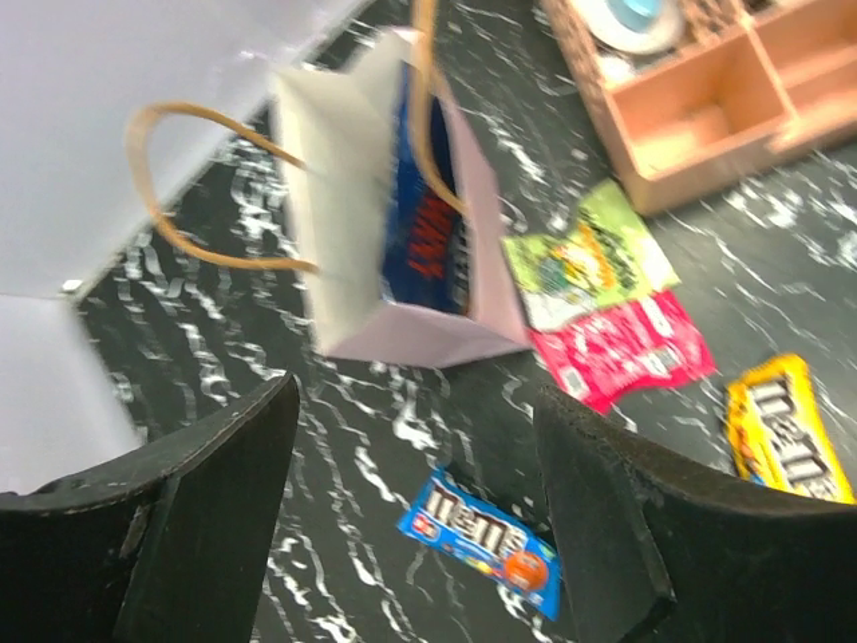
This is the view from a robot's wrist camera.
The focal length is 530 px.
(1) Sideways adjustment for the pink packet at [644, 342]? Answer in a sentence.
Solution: Measured left/right from the fingertips, the pink packet at [644, 342] sits 16.2 centimetres right.
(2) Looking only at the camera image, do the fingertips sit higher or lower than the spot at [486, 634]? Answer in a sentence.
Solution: The fingertips are higher in the camera image.
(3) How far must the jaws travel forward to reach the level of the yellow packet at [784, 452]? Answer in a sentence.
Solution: In the pointing direction, the distance still to close between the jaws and the yellow packet at [784, 452] is 7.0 centimetres.
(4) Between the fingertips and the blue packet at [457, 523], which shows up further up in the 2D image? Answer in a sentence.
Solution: The fingertips are further up in the 2D image.
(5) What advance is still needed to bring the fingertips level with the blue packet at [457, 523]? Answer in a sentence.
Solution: The fingertips would draw even with the blue packet at [457, 523] after a forward move of 5.8 centimetres.
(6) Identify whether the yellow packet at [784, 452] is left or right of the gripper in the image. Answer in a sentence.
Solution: To line up with the yellow packet at [784, 452], the gripper must shift right.
